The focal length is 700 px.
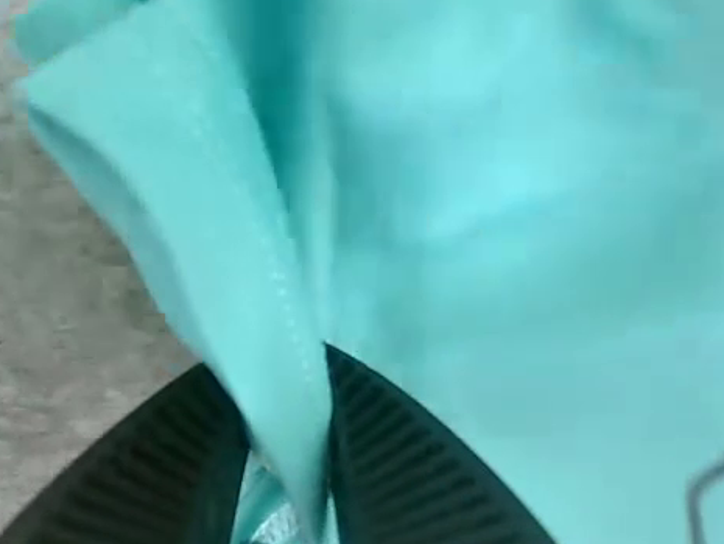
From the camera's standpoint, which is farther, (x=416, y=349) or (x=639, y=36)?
(x=416, y=349)

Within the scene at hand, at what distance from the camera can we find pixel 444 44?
11.1cm

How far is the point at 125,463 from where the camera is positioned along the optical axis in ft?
0.312

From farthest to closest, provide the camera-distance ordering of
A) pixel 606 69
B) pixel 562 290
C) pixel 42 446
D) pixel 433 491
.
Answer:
1. pixel 42 446
2. pixel 562 290
3. pixel 606 69
4. pixel 433 491

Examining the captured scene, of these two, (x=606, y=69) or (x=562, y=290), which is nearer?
(x=606, y=69)

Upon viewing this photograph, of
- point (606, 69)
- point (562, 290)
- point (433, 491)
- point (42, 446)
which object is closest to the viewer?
point (433, 491)

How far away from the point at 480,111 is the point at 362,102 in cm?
2.0

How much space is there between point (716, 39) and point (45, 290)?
13.3 centimetres

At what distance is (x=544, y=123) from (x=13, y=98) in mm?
94

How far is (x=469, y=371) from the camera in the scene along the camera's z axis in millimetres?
146

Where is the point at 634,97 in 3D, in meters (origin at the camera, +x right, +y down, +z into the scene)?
(0.045, -0.029, 0.118)

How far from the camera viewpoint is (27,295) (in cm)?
14.6

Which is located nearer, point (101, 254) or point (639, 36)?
point (639, 36)

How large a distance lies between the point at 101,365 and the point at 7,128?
5.6 cm

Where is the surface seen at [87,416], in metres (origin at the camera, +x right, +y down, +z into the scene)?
(-0.064, 0.034, 0.165)

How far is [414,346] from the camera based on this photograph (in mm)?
143

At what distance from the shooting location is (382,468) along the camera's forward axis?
0.328ft

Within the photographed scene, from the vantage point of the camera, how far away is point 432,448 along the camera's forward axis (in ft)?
0.338

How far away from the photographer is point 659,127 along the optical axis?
0.120 meters

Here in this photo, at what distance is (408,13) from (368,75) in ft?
0.038

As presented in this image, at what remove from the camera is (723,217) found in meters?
0.127

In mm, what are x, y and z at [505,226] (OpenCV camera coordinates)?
(26, -8, 129)
